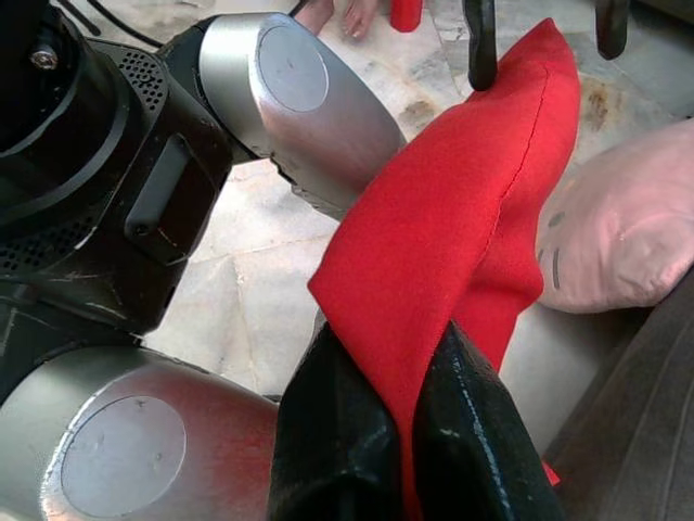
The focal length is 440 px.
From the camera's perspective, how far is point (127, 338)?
22.8 cm

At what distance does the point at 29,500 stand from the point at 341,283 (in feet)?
0.620

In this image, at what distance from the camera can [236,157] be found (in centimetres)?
29.6

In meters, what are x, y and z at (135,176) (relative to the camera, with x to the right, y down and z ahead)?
(-0.091, -0.035, 0.189)

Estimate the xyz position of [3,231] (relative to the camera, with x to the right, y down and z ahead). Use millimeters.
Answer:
(-133, -10, 170)

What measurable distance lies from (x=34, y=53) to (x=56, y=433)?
5.73 inches

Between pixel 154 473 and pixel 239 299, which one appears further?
pixel 239 299

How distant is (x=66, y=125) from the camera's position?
0.522 ft

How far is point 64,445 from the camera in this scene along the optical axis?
7.01 inches

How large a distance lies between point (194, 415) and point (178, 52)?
20.2 centimetres

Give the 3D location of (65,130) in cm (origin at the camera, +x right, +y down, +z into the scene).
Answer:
(-10.3, -4.6, 16.0)

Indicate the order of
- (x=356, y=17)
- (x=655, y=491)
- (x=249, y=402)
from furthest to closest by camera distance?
(x=356, y=17)
(x=655, y=491)
(x=249, y=402)

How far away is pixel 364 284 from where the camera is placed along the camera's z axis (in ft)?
0.220

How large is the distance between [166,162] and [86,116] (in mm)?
39

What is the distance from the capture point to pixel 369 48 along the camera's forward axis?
120.2 cm

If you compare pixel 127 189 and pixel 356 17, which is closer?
pixel 127 189

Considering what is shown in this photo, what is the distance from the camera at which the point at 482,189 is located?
0.082 meters

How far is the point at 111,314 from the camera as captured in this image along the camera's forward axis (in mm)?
204

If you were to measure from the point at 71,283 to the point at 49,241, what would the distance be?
2.0cm

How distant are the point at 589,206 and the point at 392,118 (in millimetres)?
643

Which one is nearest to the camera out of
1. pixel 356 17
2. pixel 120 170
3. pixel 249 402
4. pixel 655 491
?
pixel 120 170

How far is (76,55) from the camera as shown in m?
0.162
